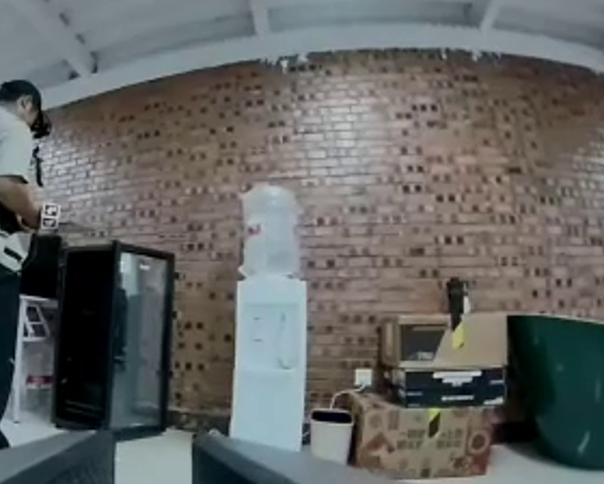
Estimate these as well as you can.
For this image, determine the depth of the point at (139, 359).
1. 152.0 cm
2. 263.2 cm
1
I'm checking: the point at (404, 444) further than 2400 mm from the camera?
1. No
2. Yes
1
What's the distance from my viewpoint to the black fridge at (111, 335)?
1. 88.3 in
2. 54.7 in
2
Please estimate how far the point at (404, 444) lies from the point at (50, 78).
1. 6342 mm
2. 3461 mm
2
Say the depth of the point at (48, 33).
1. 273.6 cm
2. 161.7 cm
2
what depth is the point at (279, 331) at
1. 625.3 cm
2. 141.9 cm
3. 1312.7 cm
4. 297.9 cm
2
